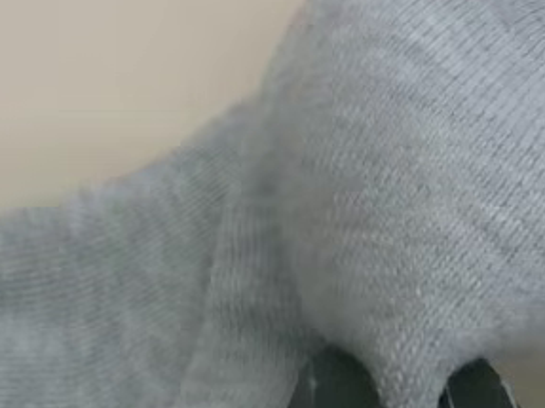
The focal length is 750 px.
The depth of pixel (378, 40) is 9.5 cm.
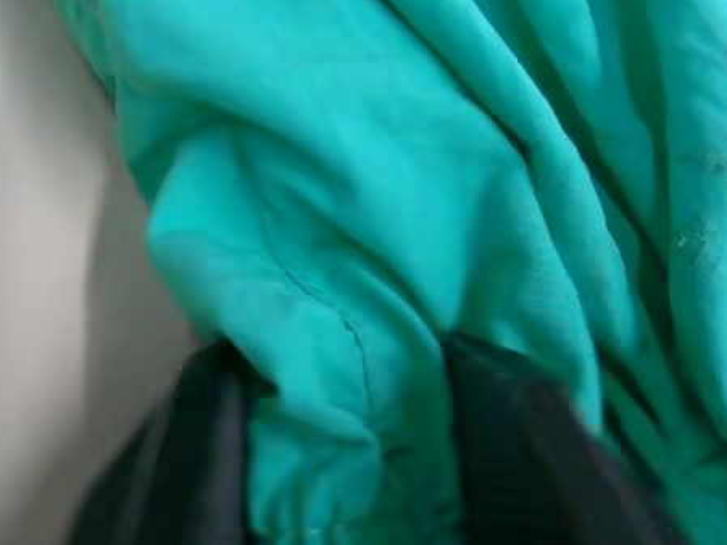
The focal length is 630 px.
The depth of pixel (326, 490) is 8.2 cm.
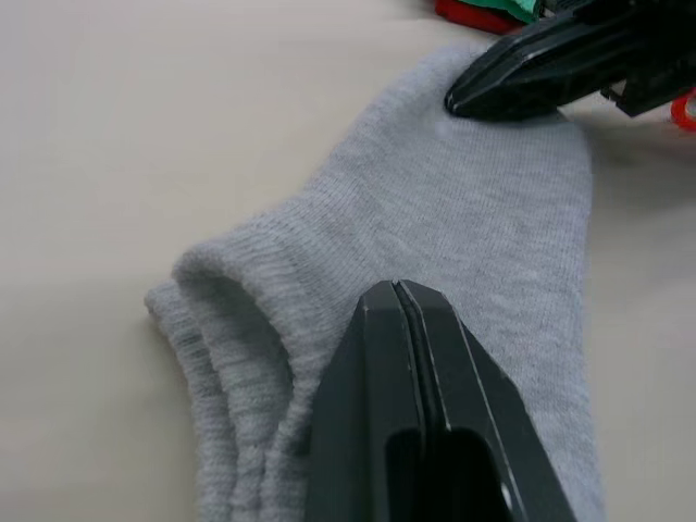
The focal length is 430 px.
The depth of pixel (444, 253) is 11.3 cm.
